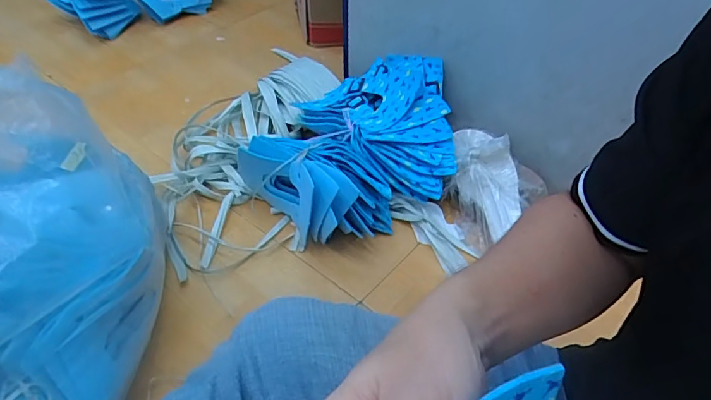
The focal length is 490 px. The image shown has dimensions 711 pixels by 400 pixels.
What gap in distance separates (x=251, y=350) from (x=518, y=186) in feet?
1.539

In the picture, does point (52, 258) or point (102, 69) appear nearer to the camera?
point (52, 258)

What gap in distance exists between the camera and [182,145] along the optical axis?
87.5 centimetres

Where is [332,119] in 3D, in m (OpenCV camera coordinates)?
(-0.038, -0.132, 0.812)

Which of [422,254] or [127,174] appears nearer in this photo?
[127,174]

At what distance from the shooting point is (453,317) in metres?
0.239

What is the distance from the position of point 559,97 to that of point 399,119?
9.30 inches

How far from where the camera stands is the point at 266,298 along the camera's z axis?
0.678 metres

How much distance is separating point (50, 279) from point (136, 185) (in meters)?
0.132

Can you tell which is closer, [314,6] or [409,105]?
[409,105]

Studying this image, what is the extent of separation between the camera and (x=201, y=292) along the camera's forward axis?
2.249 feet

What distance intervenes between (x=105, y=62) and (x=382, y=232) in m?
0.828

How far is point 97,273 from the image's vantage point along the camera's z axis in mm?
489

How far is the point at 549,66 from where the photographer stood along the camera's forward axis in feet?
2.229

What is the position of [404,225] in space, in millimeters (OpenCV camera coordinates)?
(77, 41, 764)

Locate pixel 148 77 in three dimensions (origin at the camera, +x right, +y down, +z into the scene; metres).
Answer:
(-0.473, -0.279, 1.122)

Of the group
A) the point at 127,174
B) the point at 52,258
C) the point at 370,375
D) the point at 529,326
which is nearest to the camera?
the point at 370,375

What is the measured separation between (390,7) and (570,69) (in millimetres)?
305

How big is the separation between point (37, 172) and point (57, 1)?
1.060 meters

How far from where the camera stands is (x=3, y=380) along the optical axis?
42.1cm

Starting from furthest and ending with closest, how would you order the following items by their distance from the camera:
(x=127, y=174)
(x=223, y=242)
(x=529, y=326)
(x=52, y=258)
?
(x=223, y=242) > (x=127, y=174) > (x=52, y=258) > (x=529, y=326)

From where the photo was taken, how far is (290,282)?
2.274ft

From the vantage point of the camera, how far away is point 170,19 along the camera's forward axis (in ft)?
4.226
